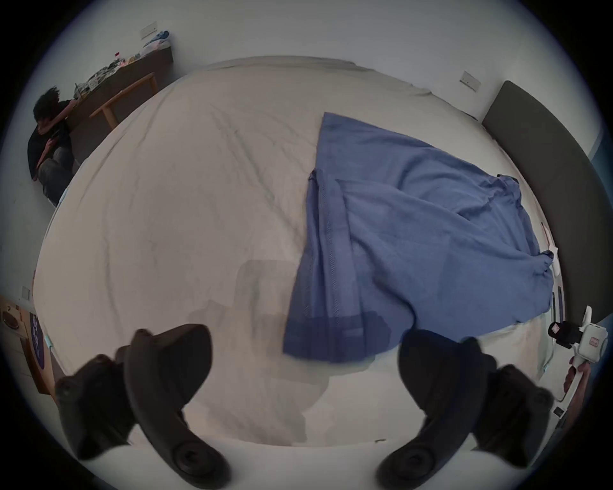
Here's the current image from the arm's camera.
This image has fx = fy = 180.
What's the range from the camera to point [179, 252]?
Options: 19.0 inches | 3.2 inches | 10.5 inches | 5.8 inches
5.8 inches

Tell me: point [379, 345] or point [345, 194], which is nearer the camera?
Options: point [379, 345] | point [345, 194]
point [379, 345]

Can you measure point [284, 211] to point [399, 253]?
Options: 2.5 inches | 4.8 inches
4.8 inches

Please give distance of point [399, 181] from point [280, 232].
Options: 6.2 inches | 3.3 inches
6.2 inches

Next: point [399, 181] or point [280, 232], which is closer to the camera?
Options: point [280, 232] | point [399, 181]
point [280, 232]

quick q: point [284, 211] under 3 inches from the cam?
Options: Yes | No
No

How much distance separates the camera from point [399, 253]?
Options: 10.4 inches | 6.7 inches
6.7 inches

